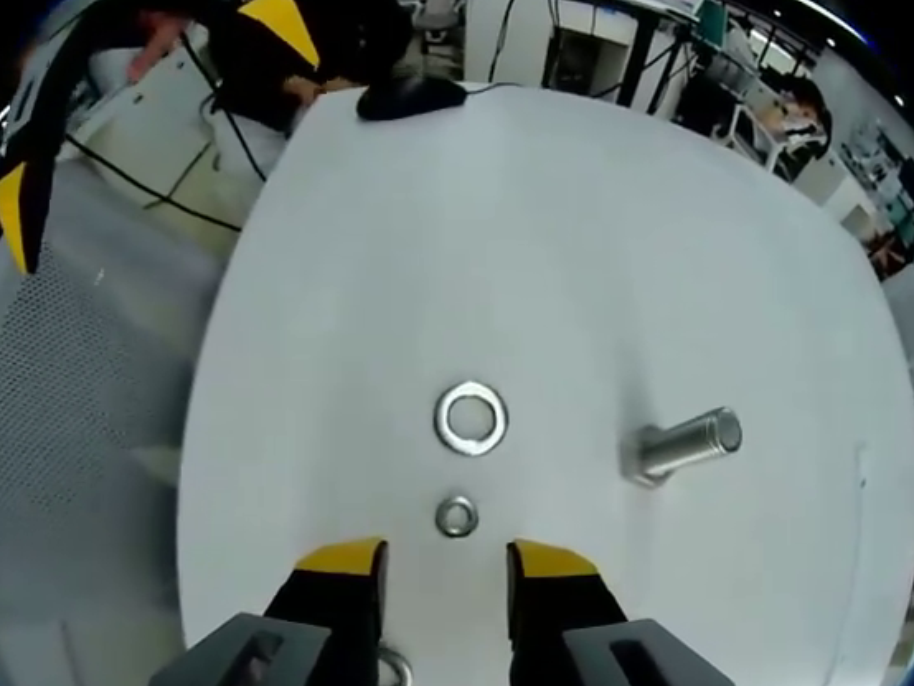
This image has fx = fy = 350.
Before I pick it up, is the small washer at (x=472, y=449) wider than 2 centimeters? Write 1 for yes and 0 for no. 1
